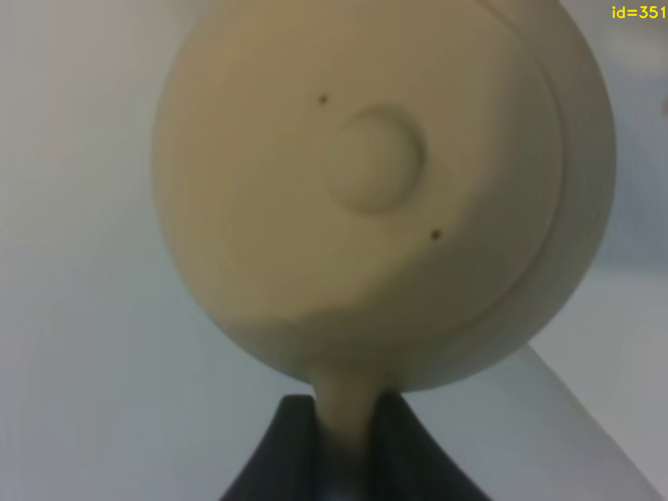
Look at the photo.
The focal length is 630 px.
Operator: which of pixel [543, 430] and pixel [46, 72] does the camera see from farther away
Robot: Pixel [543, 430].
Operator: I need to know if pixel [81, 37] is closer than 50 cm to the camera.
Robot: Yes.
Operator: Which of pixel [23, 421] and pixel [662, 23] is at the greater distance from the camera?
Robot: Pixel [23, 421].
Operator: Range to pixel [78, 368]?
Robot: 26.8 cm.
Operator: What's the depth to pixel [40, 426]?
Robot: 27.8 cm.
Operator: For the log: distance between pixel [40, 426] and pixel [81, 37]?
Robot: 16.7 cm.
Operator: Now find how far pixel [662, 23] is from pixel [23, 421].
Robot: 28.6 cm.
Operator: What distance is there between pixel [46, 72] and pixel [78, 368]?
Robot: 12.1 cm.
